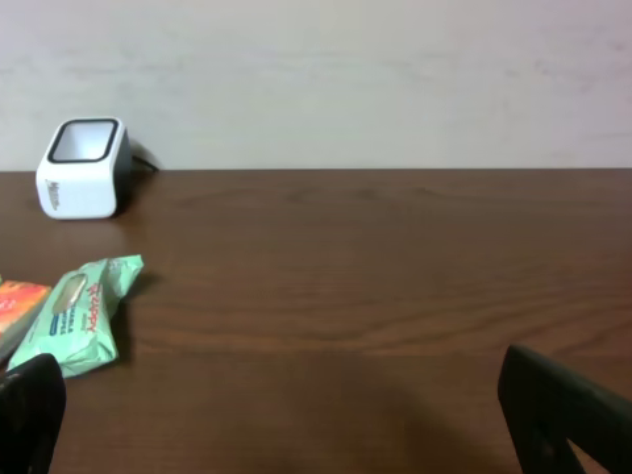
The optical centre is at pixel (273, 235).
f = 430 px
<question>Could you work out the 3D offset from the gripper's fingertips to the mint packet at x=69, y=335? Three numbers please, in centimeters, along the camera axes: x right, y down, z forward.</question>
<answer>(-14.1, 3.4, 19.7)</answer>
